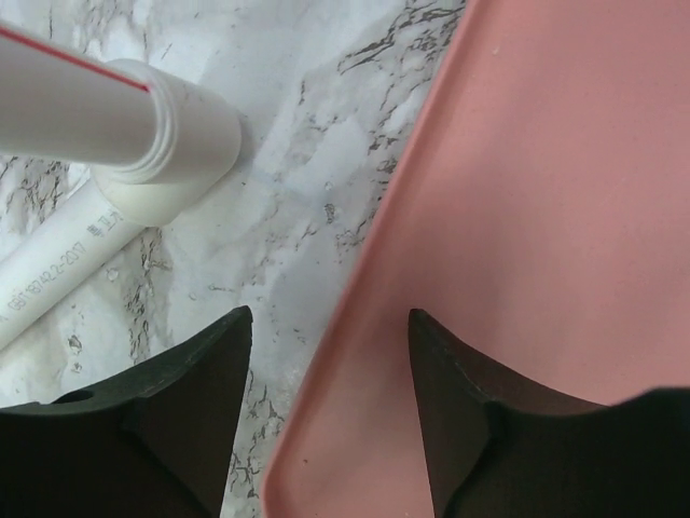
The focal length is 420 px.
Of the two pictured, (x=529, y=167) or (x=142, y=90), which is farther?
(x=529, y=167)

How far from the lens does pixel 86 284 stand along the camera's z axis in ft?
0.612

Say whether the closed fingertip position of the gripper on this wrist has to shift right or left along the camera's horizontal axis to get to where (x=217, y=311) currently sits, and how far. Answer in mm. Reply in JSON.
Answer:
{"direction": "left", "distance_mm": 47}

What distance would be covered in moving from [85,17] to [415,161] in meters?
0.144

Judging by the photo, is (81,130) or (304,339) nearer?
(81,130)

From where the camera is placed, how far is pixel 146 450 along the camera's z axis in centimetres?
7.0

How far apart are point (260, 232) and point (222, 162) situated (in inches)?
1.22

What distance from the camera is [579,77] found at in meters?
0.128

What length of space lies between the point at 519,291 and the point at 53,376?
0.696 feet

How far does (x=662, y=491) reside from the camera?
0.035 m

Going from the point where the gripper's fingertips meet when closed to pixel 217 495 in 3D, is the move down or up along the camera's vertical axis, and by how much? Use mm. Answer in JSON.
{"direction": "down", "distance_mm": 41}

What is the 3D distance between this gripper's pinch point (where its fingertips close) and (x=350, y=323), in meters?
0.010

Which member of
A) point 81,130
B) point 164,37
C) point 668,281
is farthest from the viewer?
point 164,37

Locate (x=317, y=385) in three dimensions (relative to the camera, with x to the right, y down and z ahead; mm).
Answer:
(-12, 47, 162)

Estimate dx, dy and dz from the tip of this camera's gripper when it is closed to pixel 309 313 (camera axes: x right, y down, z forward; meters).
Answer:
(-0.008, 0.000, 0.016)

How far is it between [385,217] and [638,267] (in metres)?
0.082

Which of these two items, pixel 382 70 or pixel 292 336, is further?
pixel 292 336

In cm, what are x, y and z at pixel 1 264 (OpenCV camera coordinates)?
(-13.6, 0.0, 16.4)

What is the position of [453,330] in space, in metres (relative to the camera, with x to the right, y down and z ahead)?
(0.037, 0.023, 0.149)

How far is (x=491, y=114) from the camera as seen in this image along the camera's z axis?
135 mm

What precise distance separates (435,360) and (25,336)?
0.659 ft

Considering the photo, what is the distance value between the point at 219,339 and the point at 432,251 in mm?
76

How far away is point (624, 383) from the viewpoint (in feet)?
0.458

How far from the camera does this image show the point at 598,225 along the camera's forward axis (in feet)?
0.438

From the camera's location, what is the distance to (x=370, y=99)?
0.480 ft

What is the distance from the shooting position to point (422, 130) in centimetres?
13.4

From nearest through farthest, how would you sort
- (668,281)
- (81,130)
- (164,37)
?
(81,130) < (668,281) < (164,37)
